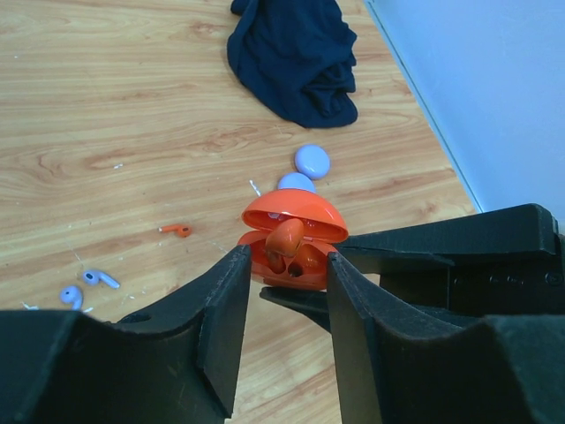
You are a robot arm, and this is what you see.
TCP to the orange earbud at pixel [183, 230] along tool axis = 0.139 m.
the orange earbud at pixel [183, 230] horizontal side vs hand = Left.
